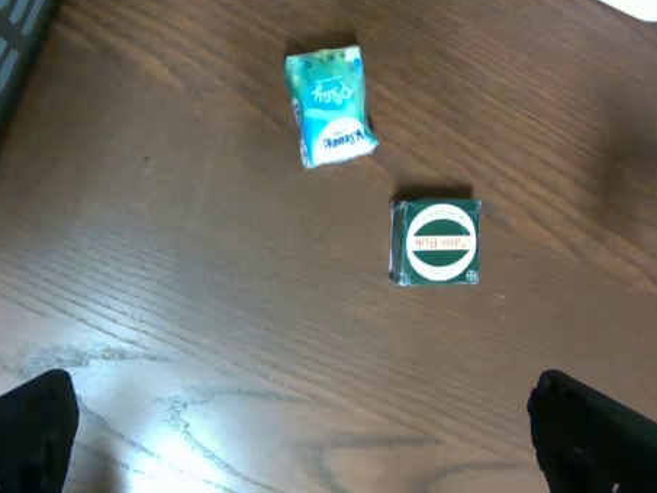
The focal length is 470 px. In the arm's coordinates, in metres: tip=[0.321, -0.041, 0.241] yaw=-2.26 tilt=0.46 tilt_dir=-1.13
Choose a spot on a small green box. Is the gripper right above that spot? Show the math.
Small green box: at (435, 224)
Spot straight below the gripper: (224, 264)
Offset right in the image ~ 0.149 m
Offset up in the image ~ 0.031 m
Image right, in the arm's axes = (cos(yaw), sin(yaw)) = (cos(-2.26), sin(-2.26)) = (-0.636, -0.772)
Image up, in the arm's axes = (-sin(yaw), cos(yaw)) = (0.772, -0.636)
Move = offset right * image right + offset up * image up = 0.149 * (-0.636, -0.772) + 0.031 * (0.772, -0.636) = (-0.071, -0.135) m
New position = tip + move = (0.321, -0.041) + (-0.071, -0.135) = (0.250, -0.176) m
Length of the move = sqrt((-0.071)**2 + (-0.135)**2) = 0.153 m
Lined up (within 0.02 m)? 0.153 >= 0.02, so no
